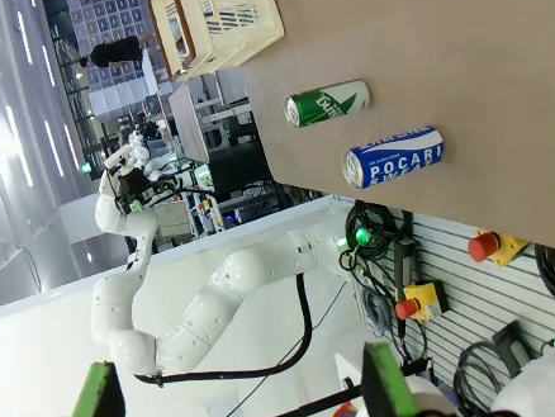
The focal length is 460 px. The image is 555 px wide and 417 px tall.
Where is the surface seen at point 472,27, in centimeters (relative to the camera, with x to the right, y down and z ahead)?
(22.8, -20.8, 47.6)

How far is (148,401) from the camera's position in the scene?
1.51 meters

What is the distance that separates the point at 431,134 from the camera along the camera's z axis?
0.59 metres

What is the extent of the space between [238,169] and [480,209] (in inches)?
92.36

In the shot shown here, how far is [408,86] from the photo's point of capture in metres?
0.64

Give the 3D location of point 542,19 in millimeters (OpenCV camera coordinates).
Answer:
(266, -186, 379)

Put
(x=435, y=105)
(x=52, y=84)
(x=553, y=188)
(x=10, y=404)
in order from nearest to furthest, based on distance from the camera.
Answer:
(x=553, y=188) < (x=435, y=105) < (x=10, y=404) < (x=52, y=84)

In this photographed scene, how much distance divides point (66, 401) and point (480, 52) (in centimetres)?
166.2

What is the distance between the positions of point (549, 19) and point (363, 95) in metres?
0.37

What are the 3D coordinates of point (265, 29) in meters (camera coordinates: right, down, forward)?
(-0.020, -0.358, 0.881)

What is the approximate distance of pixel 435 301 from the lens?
918 millimetres

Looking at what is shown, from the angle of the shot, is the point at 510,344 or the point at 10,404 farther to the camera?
the point at 10,404

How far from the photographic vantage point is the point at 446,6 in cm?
50.0

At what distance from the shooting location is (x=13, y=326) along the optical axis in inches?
56.65

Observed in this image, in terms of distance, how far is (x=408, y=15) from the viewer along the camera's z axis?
57.1cm

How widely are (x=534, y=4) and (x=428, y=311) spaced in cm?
68.4

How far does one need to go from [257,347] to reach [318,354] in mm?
226

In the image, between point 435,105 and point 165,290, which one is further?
point 165,290

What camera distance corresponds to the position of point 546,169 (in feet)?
1.47

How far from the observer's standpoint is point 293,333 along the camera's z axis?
1.62m

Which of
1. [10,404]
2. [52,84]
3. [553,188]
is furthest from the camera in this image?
[52,84]

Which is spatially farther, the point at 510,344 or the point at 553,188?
the point at 510,344

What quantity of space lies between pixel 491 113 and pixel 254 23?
1.769 ft
